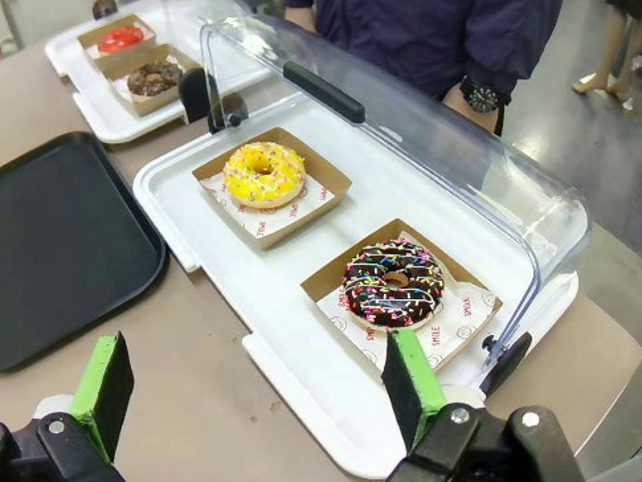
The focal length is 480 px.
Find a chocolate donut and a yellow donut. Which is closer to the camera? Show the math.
Chocolate donut: at (391, 284), depth ≈ 40.9 cm
Yellow donut: at (265, 171), depth ≈ 53.3 cm
Compare the depths: 40.9 < 53.3
Closer to the camera: chocolate donut
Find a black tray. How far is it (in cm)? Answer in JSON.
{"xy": [53, 246], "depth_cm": 51.9}
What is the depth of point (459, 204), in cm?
50.2
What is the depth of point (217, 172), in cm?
56.6
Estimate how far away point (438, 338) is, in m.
0.389
